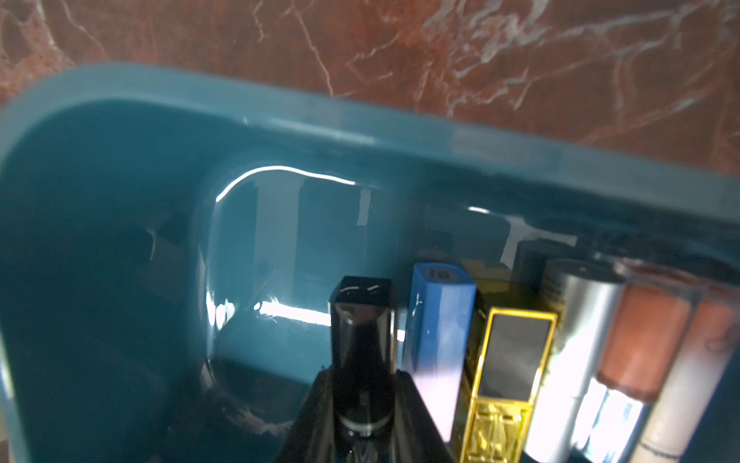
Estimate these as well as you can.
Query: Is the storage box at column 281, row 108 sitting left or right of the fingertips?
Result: Left, that's it.
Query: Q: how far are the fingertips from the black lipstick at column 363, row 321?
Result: 3.9 centimeters in a straight line.
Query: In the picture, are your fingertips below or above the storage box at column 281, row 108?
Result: The fingertips appear below the storage box at column 281, row 108 in the picture.
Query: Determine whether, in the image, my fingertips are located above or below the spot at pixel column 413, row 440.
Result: The fingertips appear above the spot at pixel column 413, row 440 in the image.
